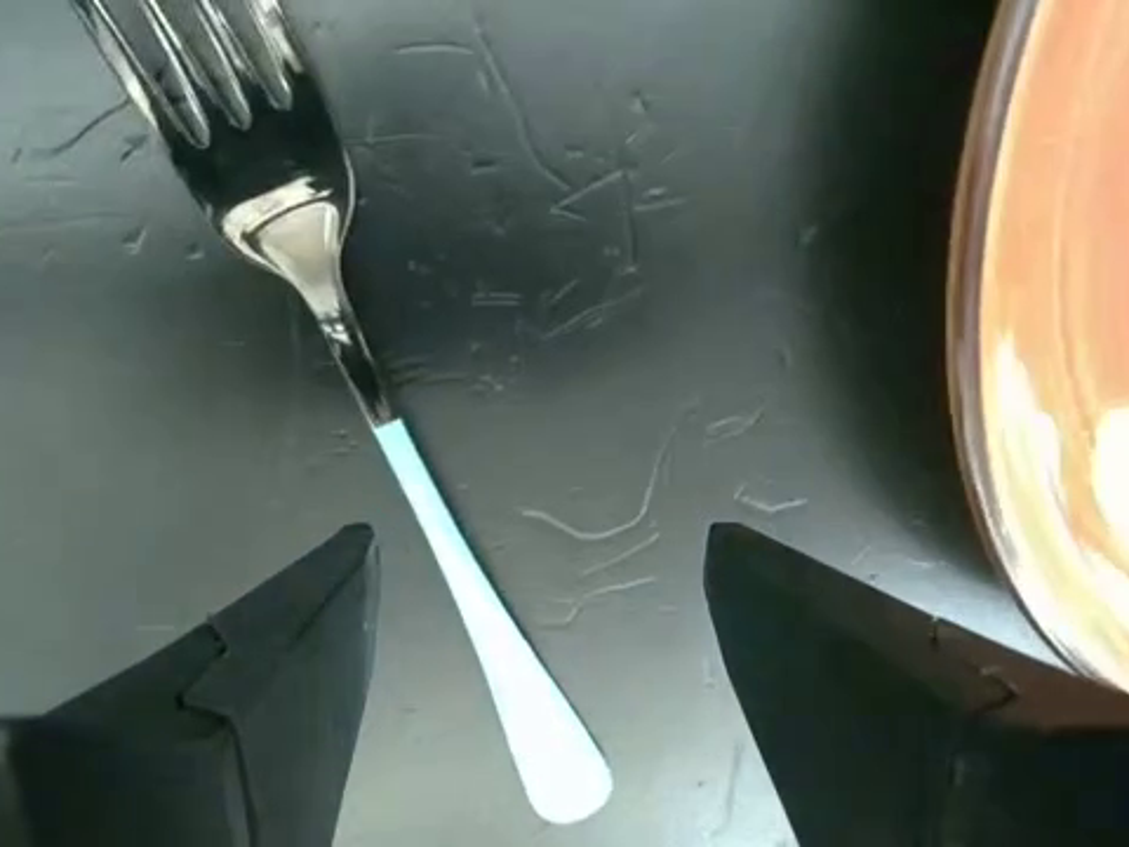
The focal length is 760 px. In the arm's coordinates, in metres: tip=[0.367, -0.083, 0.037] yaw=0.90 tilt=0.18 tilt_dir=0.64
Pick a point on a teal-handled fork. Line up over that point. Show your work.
Teal-handled fork: at (339, 354)
Going straight down, the gripper lands at: (498, 447)
Error right in the picture ~ -0.028 m
Error up in the picture ~ 0.020 m
Picture right, in the arm's axes = (cos(yaw), sin(yaw)) = (cos(0.90), sin(0.90)) = (0.622, 0.783)
Picture up, in the arm's axes = (-sin(yaw), cos(yaw)) = (-0.783, 0.622)
Move = error right * picture right + error up * picture up = -0.028 * (0.622, 0.783) + 0.020 * (-0.783, 0.622) = (-0.033, -0.009) m
Goal = tip + move = (0.367, -0.083) + (-0.033, -0.009) = (0.334, -0.092) m
Length of the move = sqrt((-0.033)**2 + (-0.009)**2) = 0.034 m
Lined up to begin with (within 0.02 m)? 0.034 >= 0.02, so no
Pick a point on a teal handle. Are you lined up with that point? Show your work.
Teal handle: at (476, 617)
Going straight down, the gripper lands at: (498, 447)
Error right in the picture ~ -0.004 m
Error up in the picture ~ -0.038 m
Picture right, in the arm's axes = (cos(yaw), sin(yaw)) = (cos(0.90), sin(0.90)) = (0.622, 0.783)
Picture up, in the arm's axes = (-sin(yaw), cos(yaw)) = (-0.783, 0.622)
Move = error right * picture right + error up * picture up = -0.004 * (0.622, 0.783) + (-0.038) * (-0.783, 0.622) = (0.027, -0.027) m
Goal = tip + move = (0.367, -0.083) + (0.027, -0.027) = (0.394, -0.110) m
Length of the move = sqrt(0.027**2 + (-0.027)**2) = 0.038 m
Lined up (within 0.02 m)? 0.038 >= 0.02, so no
